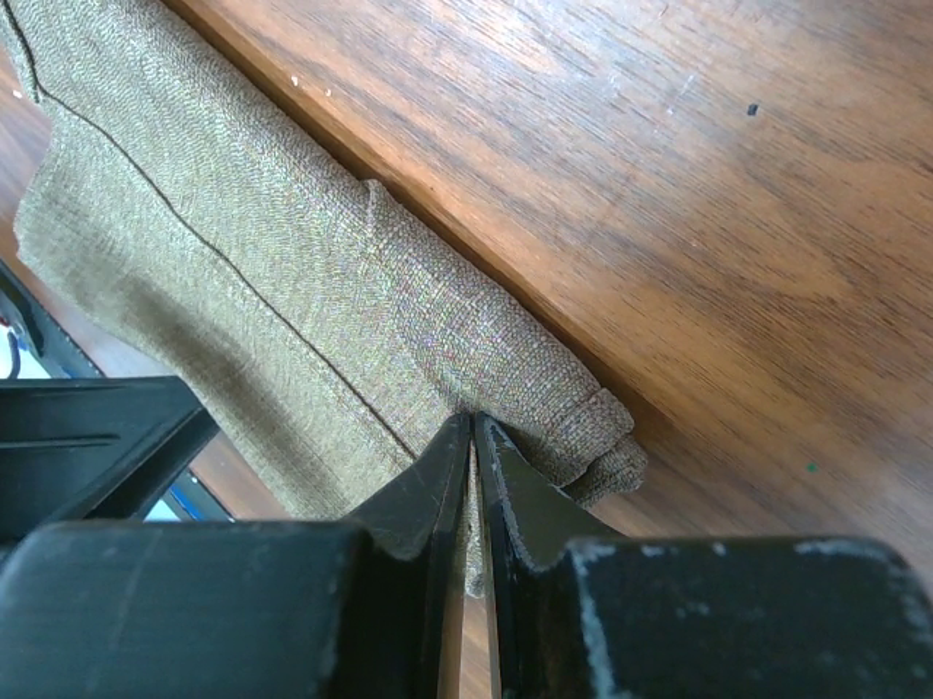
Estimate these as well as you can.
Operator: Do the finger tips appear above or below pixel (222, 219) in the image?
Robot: In the image, the finger tips are below pixel (222, 219).
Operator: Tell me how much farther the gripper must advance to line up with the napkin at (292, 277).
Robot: About 4.3 centimeters.
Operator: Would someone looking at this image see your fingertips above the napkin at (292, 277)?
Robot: No.
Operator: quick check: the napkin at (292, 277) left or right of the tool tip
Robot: Left, no doubt.
